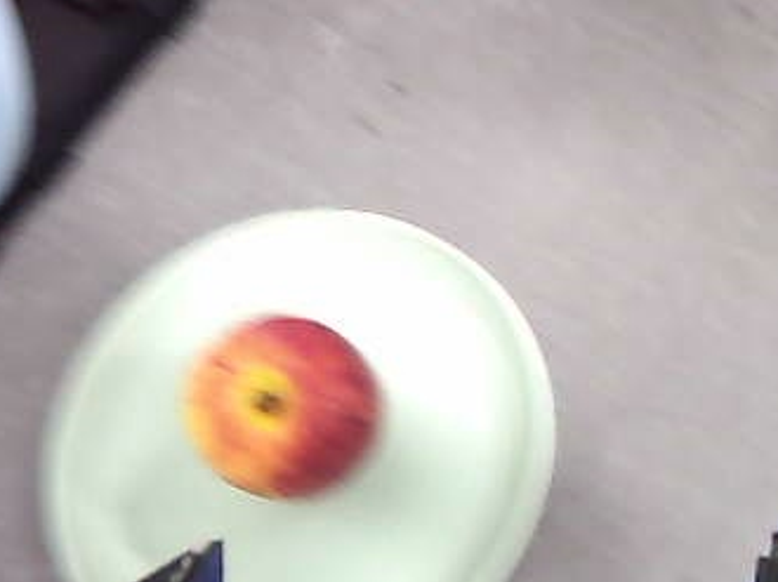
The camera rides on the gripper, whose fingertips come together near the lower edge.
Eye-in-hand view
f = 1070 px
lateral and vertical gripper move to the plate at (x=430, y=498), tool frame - left: 1.0 inches, down: 5.2 inches
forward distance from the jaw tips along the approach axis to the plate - 10.6 inches
